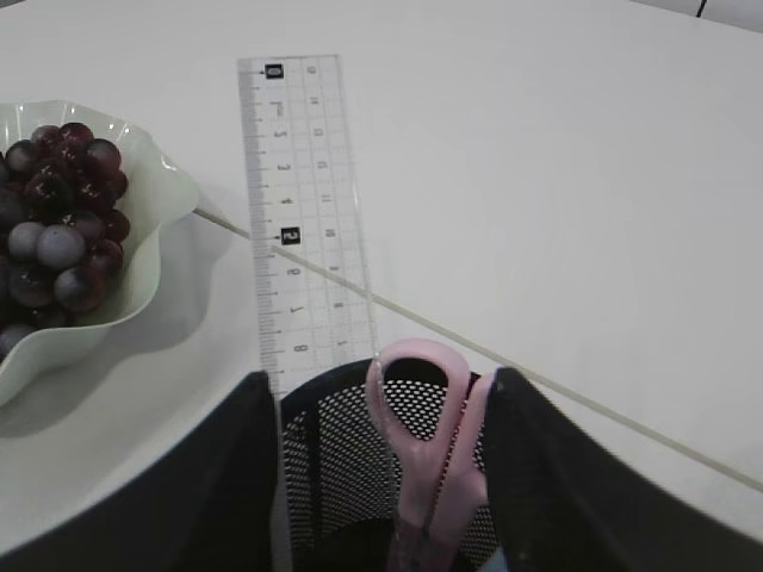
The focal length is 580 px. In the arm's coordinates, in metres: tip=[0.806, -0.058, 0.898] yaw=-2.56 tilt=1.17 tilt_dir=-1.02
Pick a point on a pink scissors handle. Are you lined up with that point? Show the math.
Pink scissors handle: pixel (422, 458)
Where the gripper would land if it went straight down: (351, 550)
Offset right in the image ≈ 0.015 m
Offset up in the image ≈ 0.003 m
Image right, in the arm's axes = (cos(yaw), sin(yaw)) = (cos(-2.56), sin(-2.56)) = (-0.836, -0.549)
Image up, in the arm's axes = (-sin(yaw), cos(yaw)) = (0.549, -0.836)
Move = offset right · image right + offset up · image up = 0.015 · (-0.836, -0.549) + 0.003 · (0.549, -0.836) = (-0.011, -0.011) m
Goal = tip + move = (0.806, -0.058) + (-0.011, -0.011) = (0.795, -0.069) m
Distance to move = √((-0.011)² + (-0.011)²) = 0.016 m
Lined up (within 0.02 m)? 0.016 < 0.02, so yes
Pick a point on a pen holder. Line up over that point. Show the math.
Pen holder: pixel (329, 471)
Where the gripper would land if it went straight down: (351, 550)
Offset right in the image ≈ -0.009 m
Offset up in the image ≈ 0.007 m
Image right, in the arm's axes = (cos(yaw), sin(yaw)) = (cos(-2.56), sin(-2.56)) = (-0.836, -0.549)
Image up, in the arm's axes = (-sin(yaw), cos(yaw)) = (0.549, -0.836)
Move = offset right · image right + offset up · image up = -0.009 · (-0.836, -0.549) + 0.007 · (0.549, -0.836) = (0.011, -0.001) m
Goal = tip + move = (0.806, -0.058) + (0.011, -0.001) = (0.817, -0.059) m
Distance to move = √(0.011² + (-0.001)²) = 0.011 m
Lined up before the move (within 0.02 m)? 0.011 < 0.02, so yes
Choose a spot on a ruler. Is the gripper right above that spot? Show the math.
Ruler: pixel (316, 324)
Where the gripper would land if it went straight down: (351, 550)
Offset right in the image ≈ -0.013 m
Offset up in the image ≈ 0.027 m
Image right, in the arm's axes = (cos(yaw), sin(yaw)) = (cos(-2.56), sin(-2.56)) = (-0.836, -0.549)
Image up, in the arm's axes = (-sin(yaw), cos(yaw)) = (0.549, -0.836)
Move = offset right · image right + offset up · image up = -0.013 · (-0.836, -0.549) + 0.027 · (0.549, -0.836) = (0.026, -0.015) m
Goal = tip + move = (0.806, -0.058) + (0.026, -0.015) = (0.832, -0.073) m
Distance to move = √(0.026² + (-0.015)²) = 0.030 m
Lined up (within 0.02 m)? 0.030 ≥ 0.02, so no
